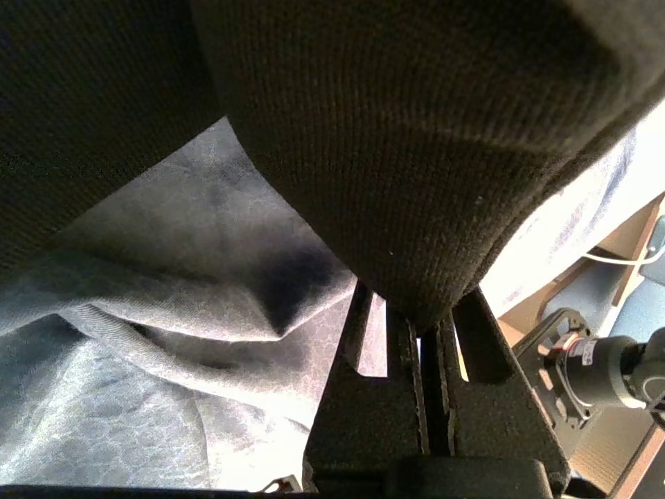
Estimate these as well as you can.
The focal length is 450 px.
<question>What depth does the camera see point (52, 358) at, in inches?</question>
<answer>4.3</answer>
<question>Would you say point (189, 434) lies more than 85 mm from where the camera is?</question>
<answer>yes</answer>
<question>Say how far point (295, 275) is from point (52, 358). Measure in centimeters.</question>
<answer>6.8</answer>
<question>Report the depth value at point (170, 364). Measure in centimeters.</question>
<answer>12.2</answer>
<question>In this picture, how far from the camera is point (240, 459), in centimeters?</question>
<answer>18.7</answer>
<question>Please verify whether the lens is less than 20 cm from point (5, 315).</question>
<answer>yes</answer>
